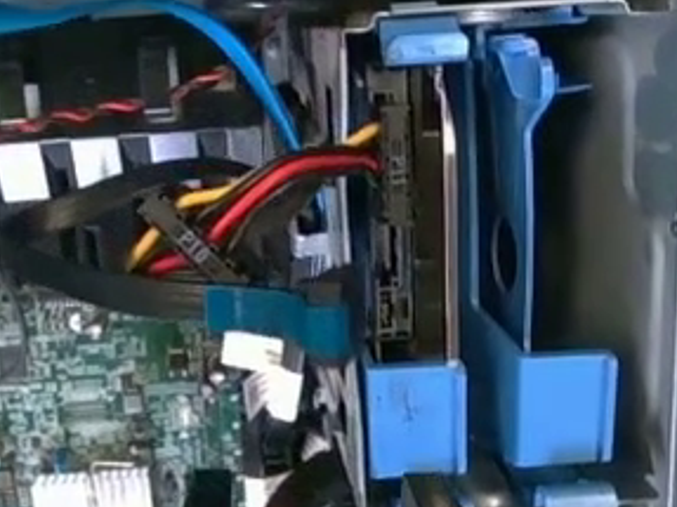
Prompt: Depth of the spot at pixel [371, 484] from the viewer?
Response: 21.3cm.

Prompt: From where this photo was taken, how far away is the disk near [421, 234]?
Response: 20.4cm.

Prompt: How far from the camera would you say the spot at pixel [402, 343] is?
Response: 21.1cm.

Prompt: Which has the larger depth value, the spot at pixel [567, 293] or the spot at pixel [543, 392]?
Response: The spot at pixel [567, 293].

Prompt: How far does the camera sit from the spot at pixel [263, 222]?
Response: 16.5cm.

